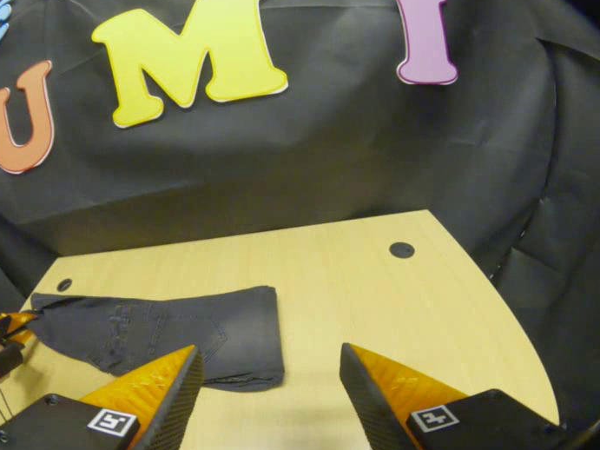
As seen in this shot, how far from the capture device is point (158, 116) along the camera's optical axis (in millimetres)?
466

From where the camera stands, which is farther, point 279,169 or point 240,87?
point 279,169

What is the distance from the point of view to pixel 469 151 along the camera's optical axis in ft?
1.841

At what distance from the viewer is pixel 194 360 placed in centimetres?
12.0

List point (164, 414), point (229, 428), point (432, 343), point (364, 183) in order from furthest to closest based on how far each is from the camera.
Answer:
point (364, 183), point (432, 343), point (229, 428), point (164, 414)

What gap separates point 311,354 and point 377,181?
1.378ft

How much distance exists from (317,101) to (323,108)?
0.019 metres

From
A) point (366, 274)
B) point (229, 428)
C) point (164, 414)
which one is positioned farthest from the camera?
point (366, 274)

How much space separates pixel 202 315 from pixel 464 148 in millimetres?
674

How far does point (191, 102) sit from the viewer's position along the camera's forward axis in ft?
1.503

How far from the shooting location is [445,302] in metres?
0.418

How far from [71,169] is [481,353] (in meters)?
0.897

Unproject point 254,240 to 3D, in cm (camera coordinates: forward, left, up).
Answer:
(63.3, 10.2, -3.9)

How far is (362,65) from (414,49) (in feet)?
0.404

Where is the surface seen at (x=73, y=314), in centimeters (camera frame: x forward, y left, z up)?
(41.8, 46.9, -20.8)

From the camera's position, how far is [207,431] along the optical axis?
257 millimetres

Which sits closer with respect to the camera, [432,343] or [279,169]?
[432,343]

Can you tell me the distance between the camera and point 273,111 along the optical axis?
47.9cm

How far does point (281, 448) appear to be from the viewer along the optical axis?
0.237m

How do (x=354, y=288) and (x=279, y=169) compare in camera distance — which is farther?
(x=279, y=169)

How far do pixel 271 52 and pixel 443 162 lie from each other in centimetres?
44.9

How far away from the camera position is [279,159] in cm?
53.7

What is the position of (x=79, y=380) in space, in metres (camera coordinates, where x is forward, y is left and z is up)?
(0.301, 0.375, -0.308)
